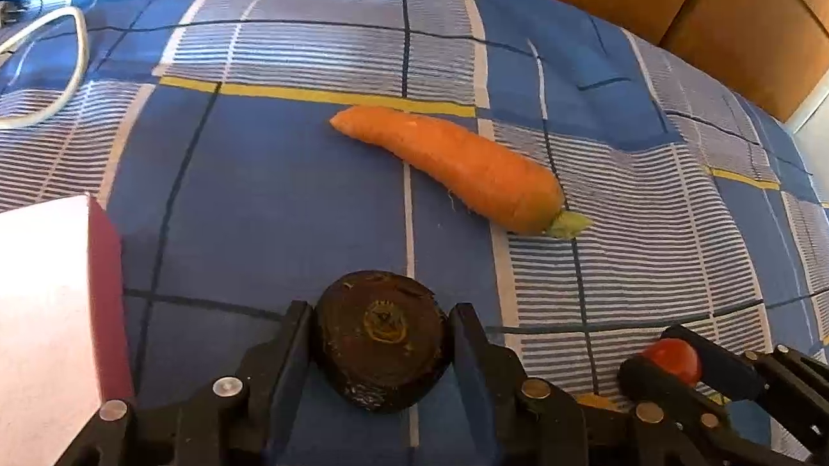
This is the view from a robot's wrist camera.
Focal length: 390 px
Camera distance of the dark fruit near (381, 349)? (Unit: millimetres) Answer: around 102 millimetres
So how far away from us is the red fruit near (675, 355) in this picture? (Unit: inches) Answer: around 4.6 inches
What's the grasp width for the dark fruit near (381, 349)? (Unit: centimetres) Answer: around 3.9 centimetres
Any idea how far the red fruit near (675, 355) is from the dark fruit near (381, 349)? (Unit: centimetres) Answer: around 12.2 centimetres
